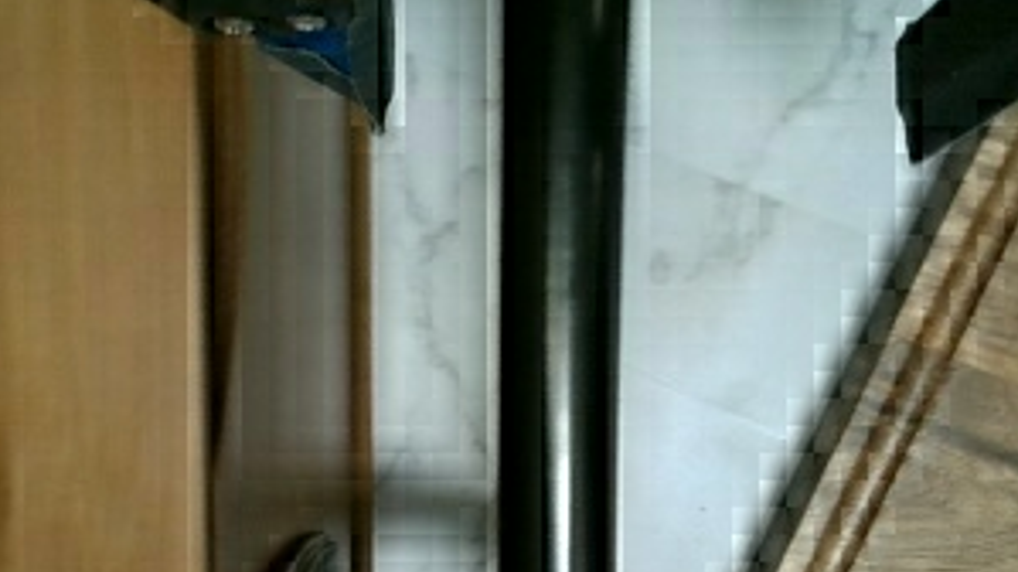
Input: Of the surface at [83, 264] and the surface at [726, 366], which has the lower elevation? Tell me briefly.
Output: The surface at [726, 366] is lower.
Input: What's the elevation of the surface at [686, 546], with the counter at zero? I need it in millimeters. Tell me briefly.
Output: It's 0 mm up.
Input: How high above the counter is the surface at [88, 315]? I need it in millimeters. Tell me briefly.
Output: It's 126 mm up.
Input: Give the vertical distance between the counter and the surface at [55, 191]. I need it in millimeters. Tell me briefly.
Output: It's 126 mm up.
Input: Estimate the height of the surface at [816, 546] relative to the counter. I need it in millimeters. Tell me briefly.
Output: Its height is 15 mm.
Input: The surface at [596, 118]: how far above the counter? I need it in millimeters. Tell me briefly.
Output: It's 79 mm up.
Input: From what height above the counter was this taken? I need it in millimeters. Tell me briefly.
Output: It's 258 mm up.
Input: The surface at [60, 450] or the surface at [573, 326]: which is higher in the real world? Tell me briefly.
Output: It's the surface at [60, 450].
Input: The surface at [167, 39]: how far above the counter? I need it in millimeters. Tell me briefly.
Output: Its height is 126 mm.
